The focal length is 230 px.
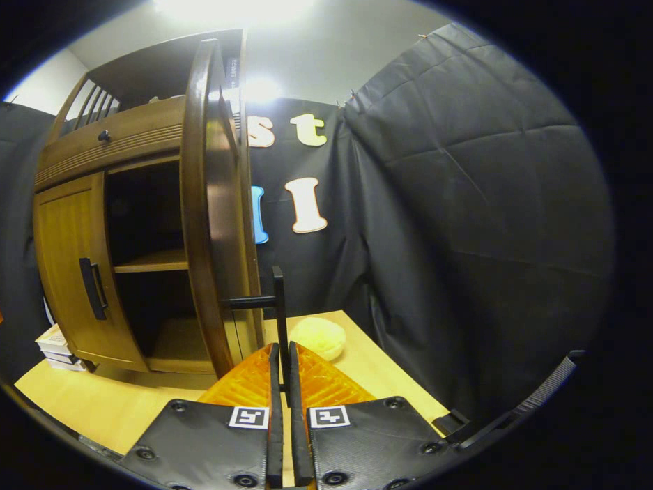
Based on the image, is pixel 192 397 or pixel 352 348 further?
pixel 352 348

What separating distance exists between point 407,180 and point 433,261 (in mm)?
376

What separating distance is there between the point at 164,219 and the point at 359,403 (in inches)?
28.56

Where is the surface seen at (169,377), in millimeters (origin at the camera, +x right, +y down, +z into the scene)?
(-407, 423, 398)

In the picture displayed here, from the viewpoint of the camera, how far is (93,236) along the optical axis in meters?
0.255

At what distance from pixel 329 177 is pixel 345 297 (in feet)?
2.657

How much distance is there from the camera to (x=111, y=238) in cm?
29.9

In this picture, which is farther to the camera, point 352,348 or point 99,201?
point 352,348

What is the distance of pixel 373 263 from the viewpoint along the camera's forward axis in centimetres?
111.1

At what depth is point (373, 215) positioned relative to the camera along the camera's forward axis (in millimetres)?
1111

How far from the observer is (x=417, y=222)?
85.2 centimetres

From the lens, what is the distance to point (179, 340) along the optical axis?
0.485 meters

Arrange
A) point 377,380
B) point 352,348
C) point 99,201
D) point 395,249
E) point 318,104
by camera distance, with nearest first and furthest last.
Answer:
1. point 99,201
2. point 377,380
3. point 352,348
4. point 395,249
5. point 318,104

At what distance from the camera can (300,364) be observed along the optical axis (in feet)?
0.359

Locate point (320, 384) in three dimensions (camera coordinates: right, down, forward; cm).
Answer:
(0.1, 7.4, 8.7)

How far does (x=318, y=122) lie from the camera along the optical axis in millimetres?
1263

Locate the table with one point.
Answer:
(112, 406)

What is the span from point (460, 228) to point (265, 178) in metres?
0.986
